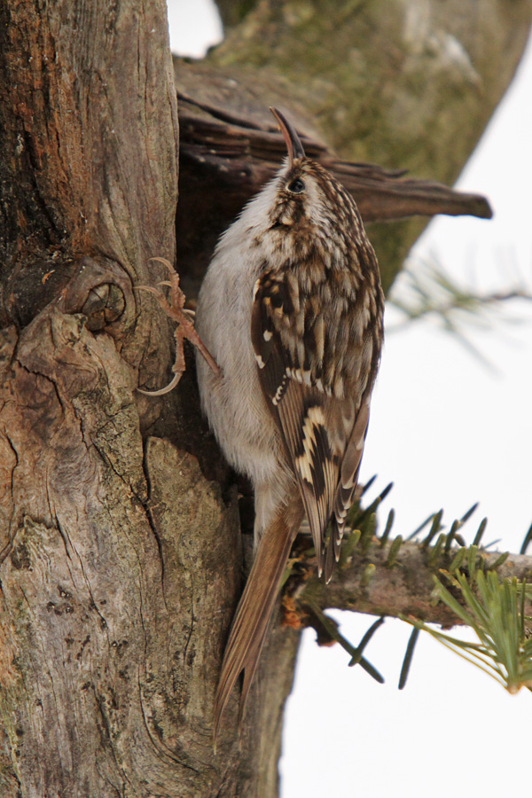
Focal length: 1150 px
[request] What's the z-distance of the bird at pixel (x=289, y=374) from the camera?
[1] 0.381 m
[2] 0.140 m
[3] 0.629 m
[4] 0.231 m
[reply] 4
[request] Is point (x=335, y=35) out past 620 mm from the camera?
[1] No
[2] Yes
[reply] 1
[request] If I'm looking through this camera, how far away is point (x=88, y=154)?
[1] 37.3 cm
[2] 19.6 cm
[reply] 2
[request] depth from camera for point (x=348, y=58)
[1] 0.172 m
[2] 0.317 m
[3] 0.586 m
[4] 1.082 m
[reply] 2
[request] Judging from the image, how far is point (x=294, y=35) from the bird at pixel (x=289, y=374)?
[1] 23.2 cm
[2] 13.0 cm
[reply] 2
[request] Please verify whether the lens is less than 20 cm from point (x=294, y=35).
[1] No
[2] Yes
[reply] 1
